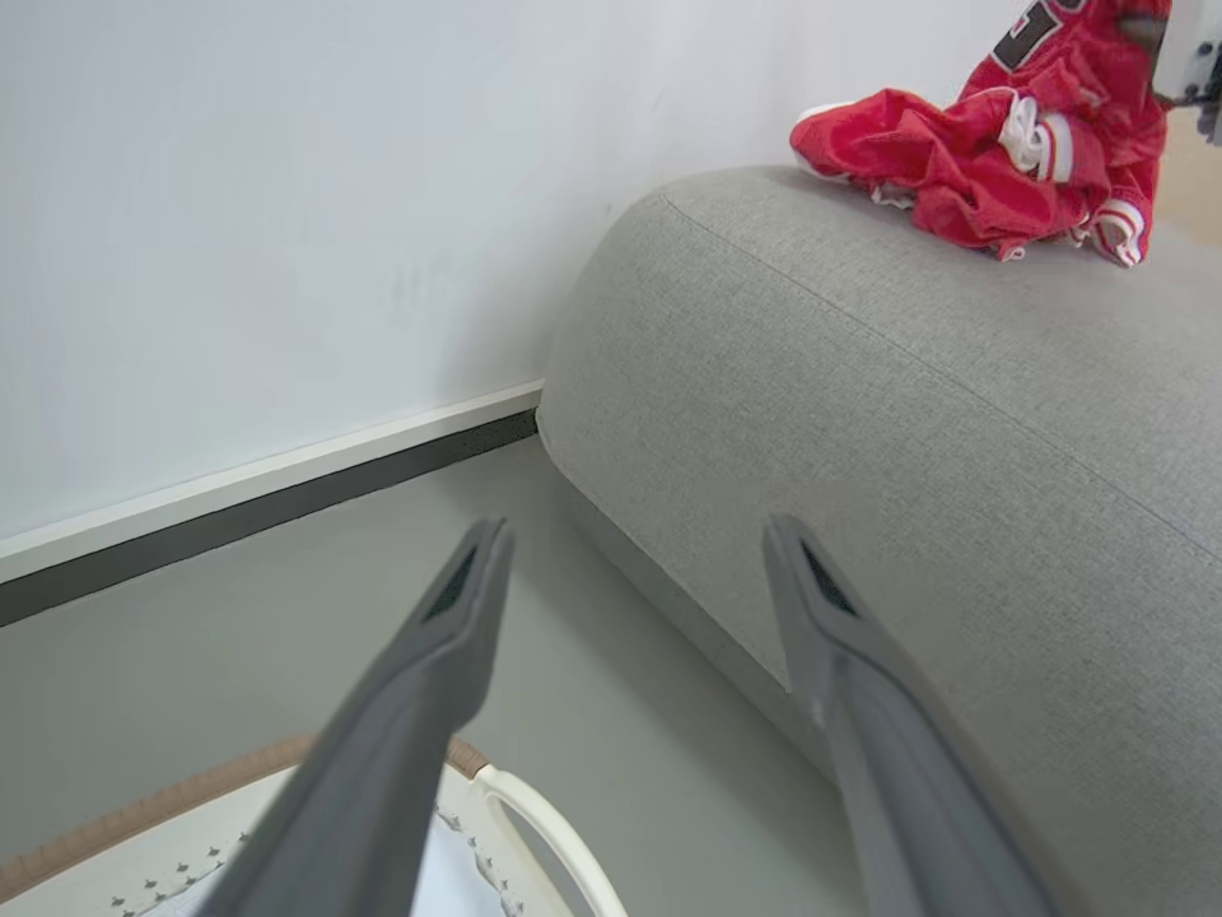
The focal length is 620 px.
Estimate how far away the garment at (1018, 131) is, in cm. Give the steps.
True span ≈ 21.8 cm
Edges: (795, 128), (1165, 133)
Span in the image = √((1165 - 795)² + (133 - 128)²) = 370 px
Distance from the camera = focal length × true span / span in the image = 620 × 21.8 / 370 = 36.5 cm
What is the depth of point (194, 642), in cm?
43.5
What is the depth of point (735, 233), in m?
0.39
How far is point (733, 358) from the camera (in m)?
0.37
